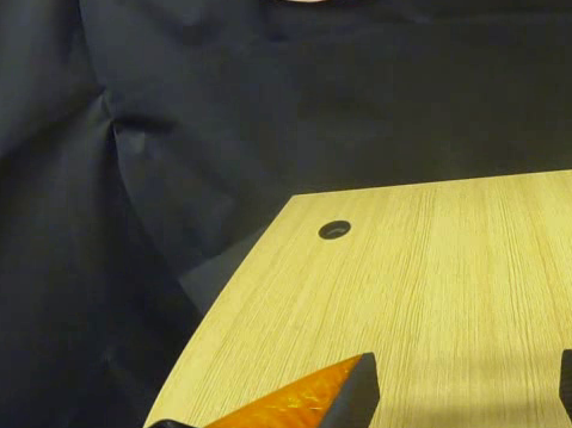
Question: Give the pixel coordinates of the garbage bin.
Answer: The camera can't see the garbage bin from here.

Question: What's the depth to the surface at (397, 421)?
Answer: The surface at (397, 421) sits 0.246 m from the camera.

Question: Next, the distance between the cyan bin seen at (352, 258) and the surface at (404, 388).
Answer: This image doesn't seem to have a cyan bin in it.

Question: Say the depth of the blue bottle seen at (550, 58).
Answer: I can't answer that: there isn't a blue bottle in the photo.

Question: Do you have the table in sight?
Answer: yes

